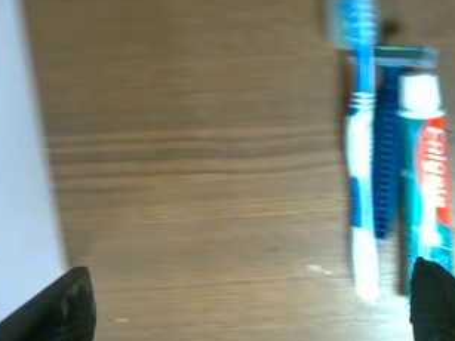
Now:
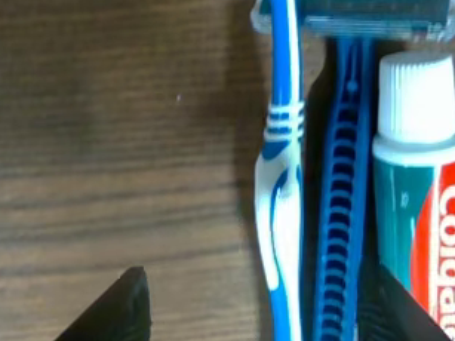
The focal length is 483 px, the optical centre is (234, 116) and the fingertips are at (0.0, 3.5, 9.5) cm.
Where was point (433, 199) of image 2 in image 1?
[427, 133]
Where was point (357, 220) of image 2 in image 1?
[395, 145]
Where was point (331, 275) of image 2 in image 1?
[384, 173]
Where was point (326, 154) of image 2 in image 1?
[381, 116]
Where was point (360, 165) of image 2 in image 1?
[396, 120]
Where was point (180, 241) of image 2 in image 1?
[310, 159]
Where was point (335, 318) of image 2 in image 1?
[386, 194]
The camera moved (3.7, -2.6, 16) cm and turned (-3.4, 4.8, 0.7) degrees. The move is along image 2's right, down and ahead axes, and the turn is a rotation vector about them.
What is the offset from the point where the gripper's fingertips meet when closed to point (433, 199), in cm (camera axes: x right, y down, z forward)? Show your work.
In image 1: (427, 133)
Lens distortion: small
Without the rotation = (427, 133) rotated by (3.4, -4.8, -0.7) degrees = (381, 102)
Disparity in y = 102 - 199 = -97 px
Pixels from centre = 102 - 116 = -14 px
Depth = (focal length · move down - pixels from centre · move ahead) / disparity = (483 · (-2.6) - (-14) · 16) / (-97) = (-1255.8 - (-224)) / (-97) = -1031.8 / (-97) = 10.6 cm
Right of the camera = (x - centre x) · depth / focal length = (433 - 234) · 10.6 / 483 = 4.4 cm
Down from the camera = (y - centre y) · depth / focal length = (199 - 116) · 10.6 / 483 = 1.8 cm
Offset = (right, down, depth) - fingertips = (4.4, 1.8, 10.6) - (0.0, 3.5, 9.5) = (4.4, -1.7, 1.1) cm
Between the fingers? no
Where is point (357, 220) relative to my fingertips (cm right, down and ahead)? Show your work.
In image 1: (395, 145)
Lens distortion: small
Without the rotation = (395, 145) rotated by (3.4, -4.8, -0.7) degrees = (351, 114)
Disparity in y = 114 - 220 = -106 px
Pixels from centre = 114 - 116 = -2 px
Depth = (focal length · move down - pixels from centre · move ahead) / disparity = (483 · (-2.6) - (-2) · 16) / (-106) = (-1255.8 - (-32)) / (-106) = -1223.8 / (-106) = 11.5 cm
Right of the camera = (x - centre x) · depth / focal length = (357 - 234) · 11.5 / 483 = 2.9 cm
Down from the camera = (y - centre y) · depth / focal length = (220 - 116) · 11.5 / 483 = 2.5 cm
Offset = (right, down, depth) - fingertips = (2.9, 2.5, 11.5) - (0.0, 3.5, 9.5) = (2.9, -1.0, 2.0) cm
Between the fingers? no
